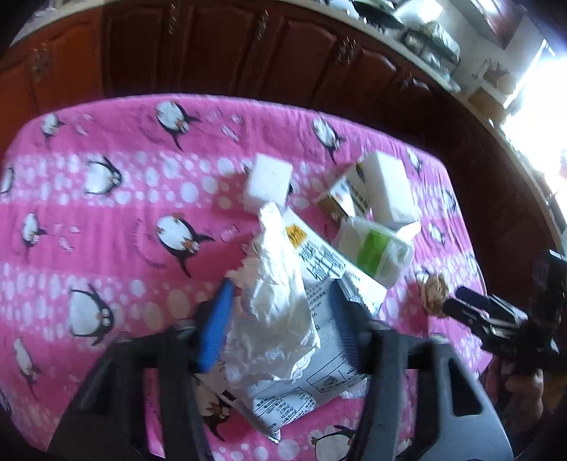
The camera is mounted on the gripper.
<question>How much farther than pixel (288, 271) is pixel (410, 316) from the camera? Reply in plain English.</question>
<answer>Something like 9.0 centimeters.</answer>
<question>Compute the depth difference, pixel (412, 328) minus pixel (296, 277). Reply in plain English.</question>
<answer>The gap is 8.1 centimeters.</answer>
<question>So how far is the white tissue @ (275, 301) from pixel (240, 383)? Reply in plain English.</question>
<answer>Around 5.5 centimeters, point to point.</answer>
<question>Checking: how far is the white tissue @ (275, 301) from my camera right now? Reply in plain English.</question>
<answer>That's 11.0 centimeters.</answer>
